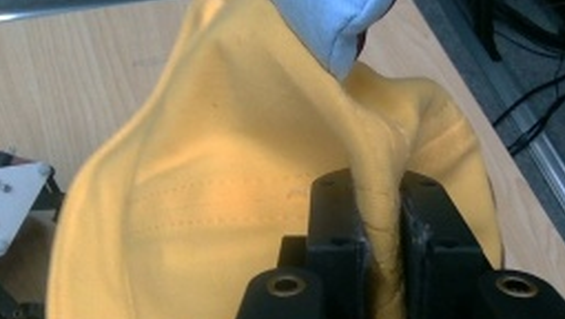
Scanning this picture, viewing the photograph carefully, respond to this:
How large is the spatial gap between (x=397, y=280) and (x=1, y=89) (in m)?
0.469

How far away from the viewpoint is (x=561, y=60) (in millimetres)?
1457

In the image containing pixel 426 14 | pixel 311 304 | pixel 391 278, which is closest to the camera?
pixel 311 304

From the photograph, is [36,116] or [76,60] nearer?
[36,116]

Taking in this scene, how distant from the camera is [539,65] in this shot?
1434 mm

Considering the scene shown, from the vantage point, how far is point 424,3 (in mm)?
1484

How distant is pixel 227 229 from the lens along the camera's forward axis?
5.50 inches

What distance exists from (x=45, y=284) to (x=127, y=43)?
0.813 feet

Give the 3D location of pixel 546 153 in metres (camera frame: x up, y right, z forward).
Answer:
(0.017, 0.728, 1.272)

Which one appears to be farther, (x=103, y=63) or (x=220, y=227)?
(x=103, y=63)

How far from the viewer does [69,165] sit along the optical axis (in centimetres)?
43.1

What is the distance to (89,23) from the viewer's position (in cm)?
51.0

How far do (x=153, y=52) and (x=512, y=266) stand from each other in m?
0.408

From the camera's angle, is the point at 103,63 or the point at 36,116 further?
the point at 103,63

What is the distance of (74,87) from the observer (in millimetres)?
470

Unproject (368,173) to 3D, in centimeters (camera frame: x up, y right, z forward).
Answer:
(-0.3, 1.6, 9.0)

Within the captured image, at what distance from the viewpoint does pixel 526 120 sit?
1322 mm

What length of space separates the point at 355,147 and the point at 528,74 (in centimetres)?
152.7

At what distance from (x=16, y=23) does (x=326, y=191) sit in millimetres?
500

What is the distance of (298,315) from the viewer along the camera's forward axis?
6.3cm

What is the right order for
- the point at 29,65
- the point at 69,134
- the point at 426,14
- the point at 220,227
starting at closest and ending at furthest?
the point at 220,227
the point at 69,134
the point at 29,65
the point at 426,14

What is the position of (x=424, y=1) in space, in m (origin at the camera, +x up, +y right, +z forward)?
(0.491, 0.442, 1.491)
